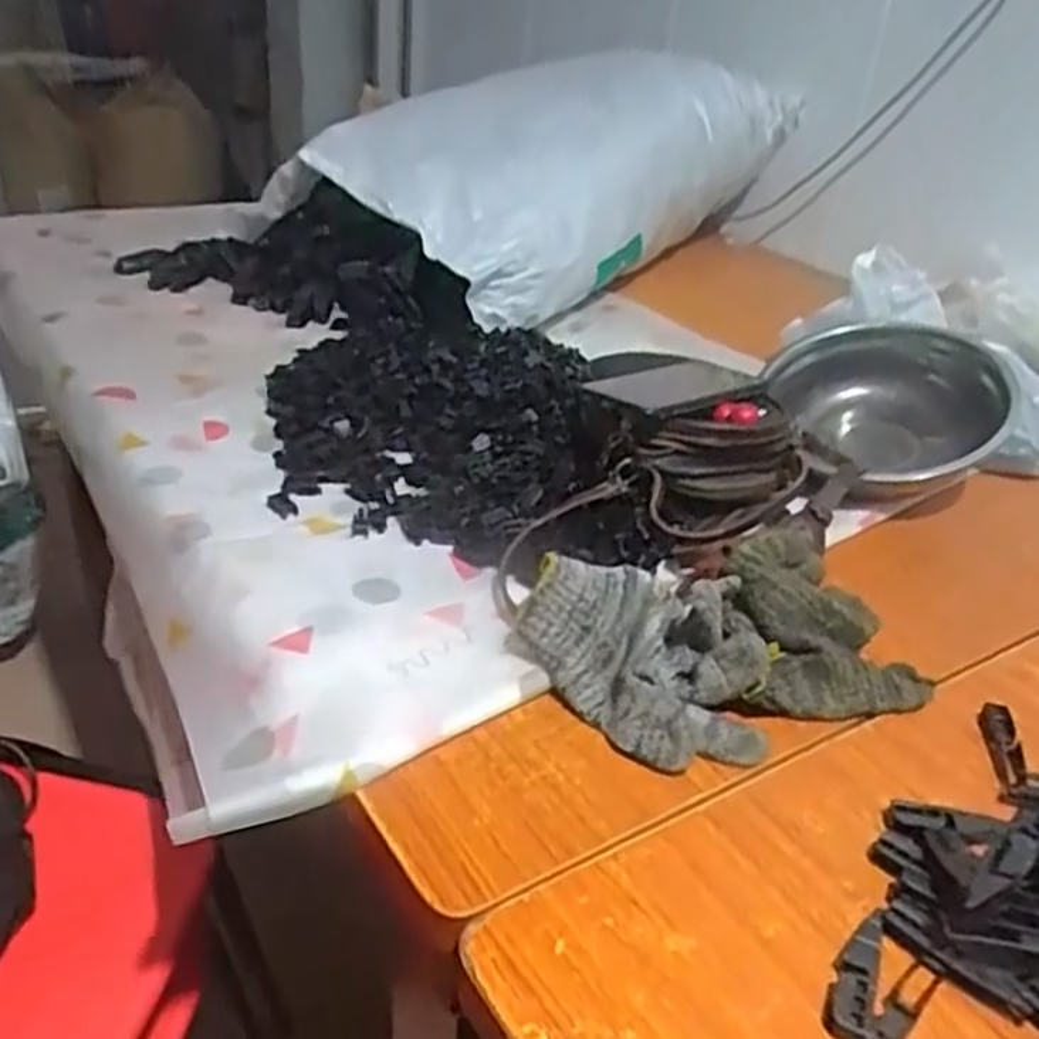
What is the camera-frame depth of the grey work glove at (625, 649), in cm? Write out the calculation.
Edges: (516, 651), (767, 651)
Real size parallel to the image plane ≈ 14.6 cm
Apparent size = 767 - 516 = 251 px
Focal length ≈ 970 px
Depth = focal length * real size / apparent size = 970 * 14.6 / 251 = 56.4 cm
